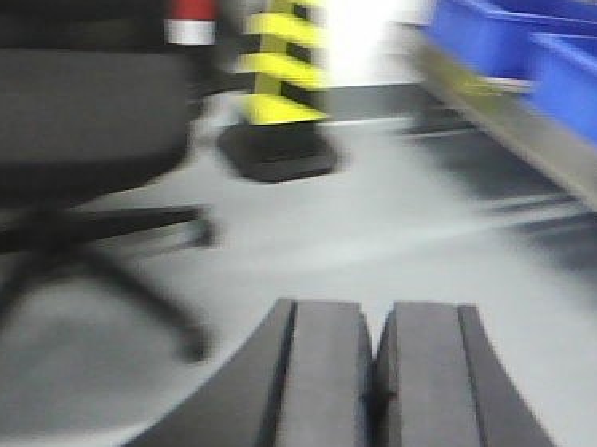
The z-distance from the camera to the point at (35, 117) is 1231 millimetres.
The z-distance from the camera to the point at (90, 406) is 1382 millimetres.
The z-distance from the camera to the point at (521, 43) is 1820 millimetres.
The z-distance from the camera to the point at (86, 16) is 1579 millimetres.
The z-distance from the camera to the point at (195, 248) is 1833 millimetres.
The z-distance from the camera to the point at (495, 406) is 94 millimetres.
